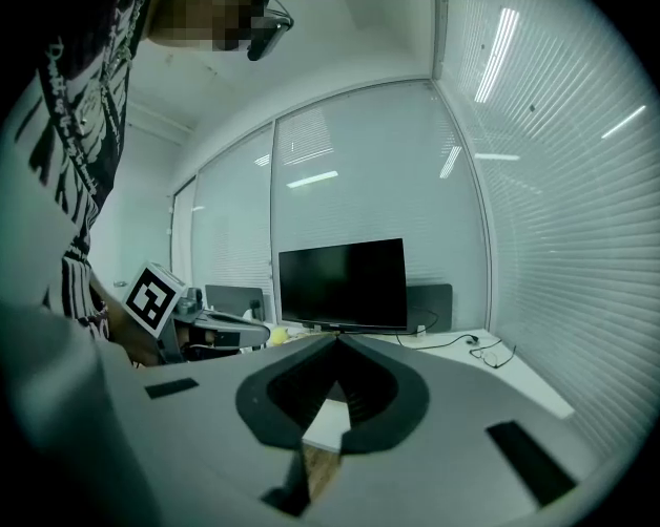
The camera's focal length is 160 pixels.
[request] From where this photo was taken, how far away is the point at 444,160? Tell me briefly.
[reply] I'd say 627 millimeters.
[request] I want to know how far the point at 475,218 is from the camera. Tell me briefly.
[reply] Maybe 592 millimeters.
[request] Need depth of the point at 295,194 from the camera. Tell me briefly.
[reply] 948 millimeters or so.
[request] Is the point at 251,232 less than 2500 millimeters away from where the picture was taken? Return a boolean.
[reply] true
